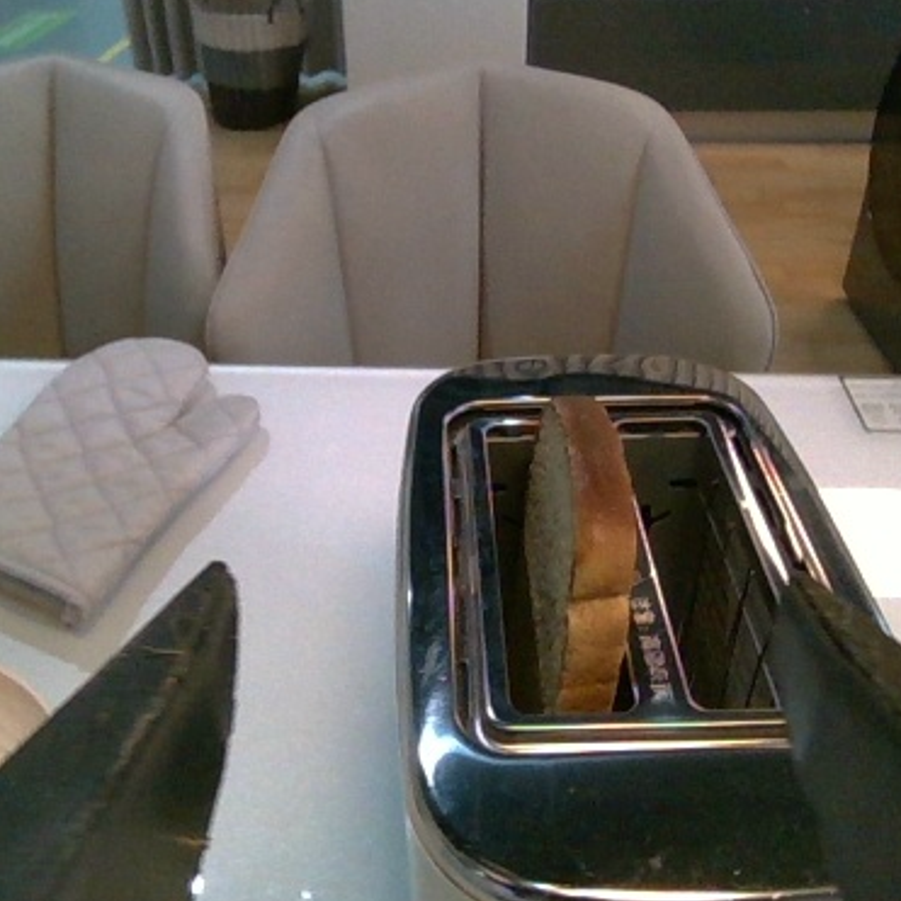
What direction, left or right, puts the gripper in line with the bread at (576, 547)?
Right.
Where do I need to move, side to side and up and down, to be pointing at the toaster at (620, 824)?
4.2 centimeters to the right, then 15.1 centimeters down.
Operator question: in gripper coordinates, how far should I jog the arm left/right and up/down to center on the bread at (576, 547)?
3.7 centimeters to the right, then 11.6 centimeters down.
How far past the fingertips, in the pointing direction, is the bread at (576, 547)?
Roughly 15.0 centimeters.
